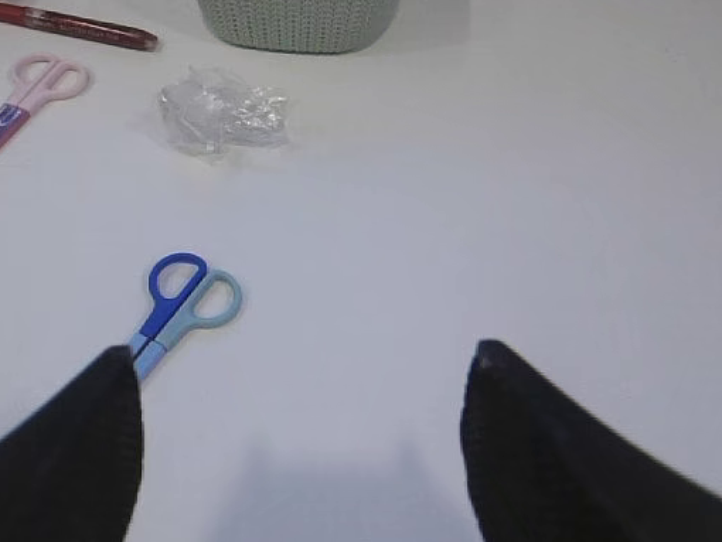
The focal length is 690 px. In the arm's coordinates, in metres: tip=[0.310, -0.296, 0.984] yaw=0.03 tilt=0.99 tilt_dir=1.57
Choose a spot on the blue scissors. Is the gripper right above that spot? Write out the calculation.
Blue scissors: pixel (184, 300)
Where the gripper would land: (270, 540)
Error right in the image: about -0.046 m
Error up in the image: about 0.118 m
Image right, in the arm's axes = (cos(yaw), sin(yaw)) = (cos(0.03), sin(0.03)) = (1.000, 0.030)
Image up, in the arm's axes = (-sin(yaw), cos(yaw)) = (-0.030, 1.000)
Move = error right * image right + error up * image up = -0.046 * (1.000, 0.030) + 0.118 * (-0.030, 1.000) = (-0.050, 0.117) m
Goal = tip + move = (0.310, -0.296) + (-0.050, 0.117) = (0.260, -0.179) m
Length of the move = sqrt((-0.050)^2 + 0.117^2) = 0.127 m
Lined up (within 0.02 m)? 0.127 >= 0.02, so no
